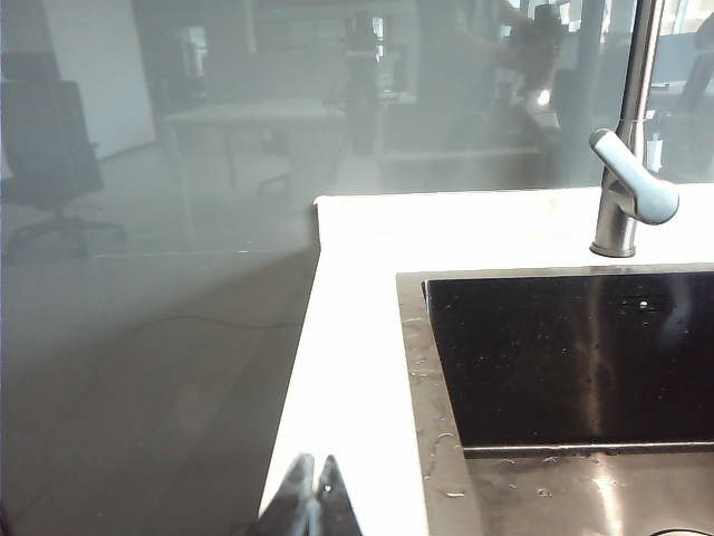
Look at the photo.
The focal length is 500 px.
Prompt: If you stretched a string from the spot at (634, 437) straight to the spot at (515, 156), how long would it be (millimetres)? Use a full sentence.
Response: The straight-line distance between the spot at (634, 437) and the spot at (515, 156) is 343 mm.

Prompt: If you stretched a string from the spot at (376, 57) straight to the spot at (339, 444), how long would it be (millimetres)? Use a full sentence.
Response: The straight-line distance between the spot at (376, 57) and the spot at (339, 444) is 440 mm.

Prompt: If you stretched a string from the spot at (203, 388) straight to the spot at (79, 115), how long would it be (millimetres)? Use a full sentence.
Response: The straight-line distance between the spot at (203, 388) and the spot at (79, 115) is 380 mm.

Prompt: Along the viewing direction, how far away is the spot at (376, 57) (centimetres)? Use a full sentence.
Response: From the viewpoint of this photo, the spot at (376, 57) is 57.0 cm away.

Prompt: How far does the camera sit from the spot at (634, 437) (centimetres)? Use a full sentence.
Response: The distance from the camera to the spot at (634, 437) is 55.8 cm.

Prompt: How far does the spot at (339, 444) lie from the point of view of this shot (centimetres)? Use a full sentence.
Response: From the viewpoint of this photo, the spot at (339, 444) is 29.0 cm away.

